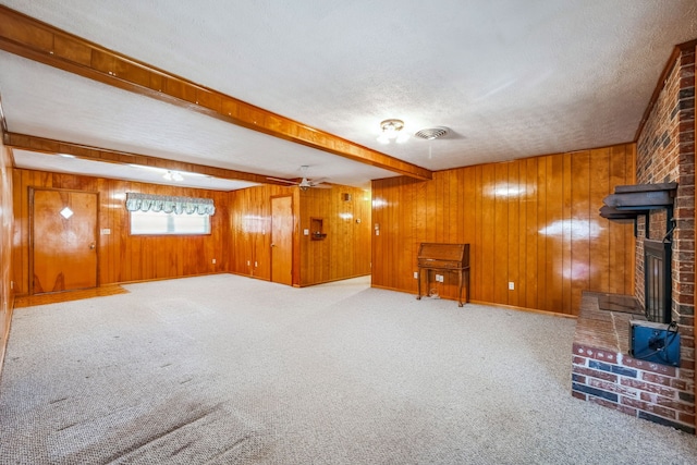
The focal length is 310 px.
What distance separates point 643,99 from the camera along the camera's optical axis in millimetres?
2529

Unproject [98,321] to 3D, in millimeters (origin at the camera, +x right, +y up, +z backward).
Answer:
(-3260, -1165, -3979)

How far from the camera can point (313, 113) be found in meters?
2.80

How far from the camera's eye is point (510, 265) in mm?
4691

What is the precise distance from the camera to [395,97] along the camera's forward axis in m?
2.46

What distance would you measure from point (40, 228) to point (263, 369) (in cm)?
580

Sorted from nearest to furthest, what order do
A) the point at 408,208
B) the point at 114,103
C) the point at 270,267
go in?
the point at 114,103 < the point at 408,208 < the point at 270,267

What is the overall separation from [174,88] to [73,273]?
232 inches

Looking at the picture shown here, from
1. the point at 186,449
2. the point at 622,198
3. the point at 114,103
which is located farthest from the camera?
the point at 114,103

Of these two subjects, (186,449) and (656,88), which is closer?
(186,449)

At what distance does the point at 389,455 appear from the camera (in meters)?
1.64

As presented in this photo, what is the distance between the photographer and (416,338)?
340 centimetres

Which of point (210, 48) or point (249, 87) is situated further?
point (249, 87)

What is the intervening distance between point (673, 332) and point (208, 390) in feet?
10.4

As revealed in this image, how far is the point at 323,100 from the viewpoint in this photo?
253 centimetres

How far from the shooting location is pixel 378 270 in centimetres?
629

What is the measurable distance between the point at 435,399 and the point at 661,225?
213cm

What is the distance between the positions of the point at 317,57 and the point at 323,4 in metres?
0.44

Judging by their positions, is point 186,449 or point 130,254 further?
point 130,254

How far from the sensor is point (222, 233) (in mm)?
8453

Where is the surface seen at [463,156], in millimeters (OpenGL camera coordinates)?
(1644, 1090, -4363)

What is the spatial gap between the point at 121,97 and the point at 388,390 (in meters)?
3.14

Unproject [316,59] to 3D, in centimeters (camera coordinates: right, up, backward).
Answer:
(-20, 110, -193)
